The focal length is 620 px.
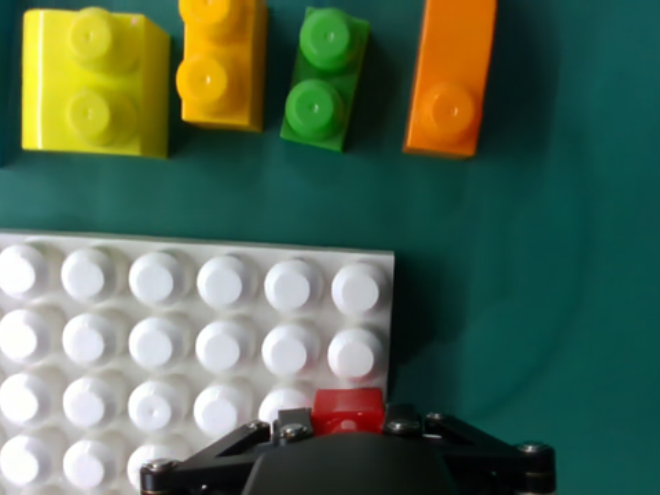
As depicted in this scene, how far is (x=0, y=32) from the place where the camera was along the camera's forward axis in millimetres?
318

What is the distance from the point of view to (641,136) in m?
0.318

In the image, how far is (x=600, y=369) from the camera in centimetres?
33.1

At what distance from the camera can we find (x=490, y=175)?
0.324 m

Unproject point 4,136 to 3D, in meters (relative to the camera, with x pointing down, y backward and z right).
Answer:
(-0.057, -0.332, -0.169)

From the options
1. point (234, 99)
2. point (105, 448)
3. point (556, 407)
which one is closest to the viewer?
point (234, 99)

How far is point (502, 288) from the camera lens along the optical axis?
0.329 metres

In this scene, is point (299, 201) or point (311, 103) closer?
point (311, 103)

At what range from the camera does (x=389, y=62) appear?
32.1 centimetres

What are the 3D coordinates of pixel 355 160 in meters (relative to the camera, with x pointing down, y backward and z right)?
(-0.046, -0.327, 0.013)

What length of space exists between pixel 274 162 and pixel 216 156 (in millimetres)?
31

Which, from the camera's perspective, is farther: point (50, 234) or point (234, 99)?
point (50, 234)

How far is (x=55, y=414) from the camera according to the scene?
313 millimetres

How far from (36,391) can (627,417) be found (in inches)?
12.04

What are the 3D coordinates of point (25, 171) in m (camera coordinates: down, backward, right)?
(-0.040, -0.336, -0.160)

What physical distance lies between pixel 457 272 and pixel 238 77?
0.149 metres

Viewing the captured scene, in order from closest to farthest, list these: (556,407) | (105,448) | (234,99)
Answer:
(234,99), (105,448), (556,407)

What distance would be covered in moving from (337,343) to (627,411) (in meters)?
0.168

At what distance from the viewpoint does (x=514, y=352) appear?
1.090 ft

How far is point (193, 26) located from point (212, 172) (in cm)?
8.0

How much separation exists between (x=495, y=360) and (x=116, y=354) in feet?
0.643

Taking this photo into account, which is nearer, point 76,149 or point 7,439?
point 76,149

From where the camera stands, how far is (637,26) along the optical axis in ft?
1.026
